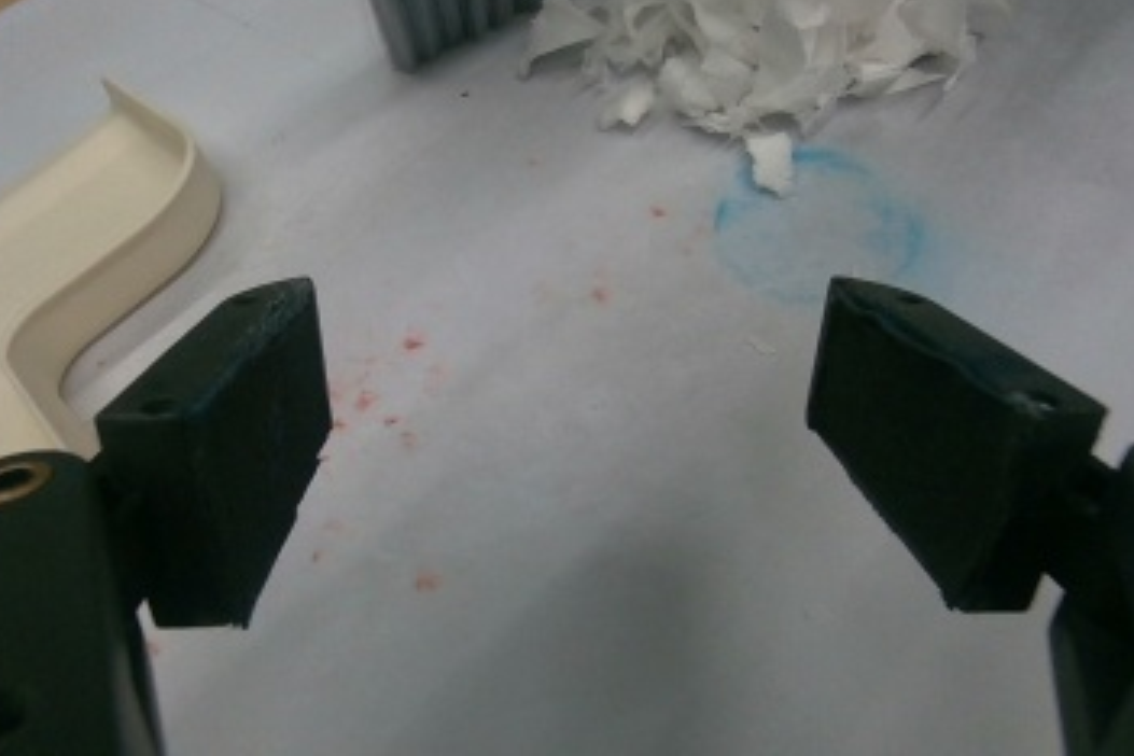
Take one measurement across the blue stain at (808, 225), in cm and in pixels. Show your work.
Actual span: about 4.5 cm
Endpoints: (715, 250), (902, 200)
Span in pixels = sqrt((902 - 715)^2 + (250 - 200)^2) = 194 px
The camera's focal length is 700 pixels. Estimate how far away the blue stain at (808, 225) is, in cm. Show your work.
Distance from the camera = focal length * actual span / span in pixels = 700 * 4.5 / 194 = 16.2 cm
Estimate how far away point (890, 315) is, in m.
0.09
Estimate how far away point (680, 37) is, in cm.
21.0
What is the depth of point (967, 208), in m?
0.16
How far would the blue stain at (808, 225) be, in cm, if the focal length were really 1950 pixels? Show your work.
Distance from the camera = focal length * actual span / span in pixels = 1950 * 4.5 / 194 = 45.2 cm
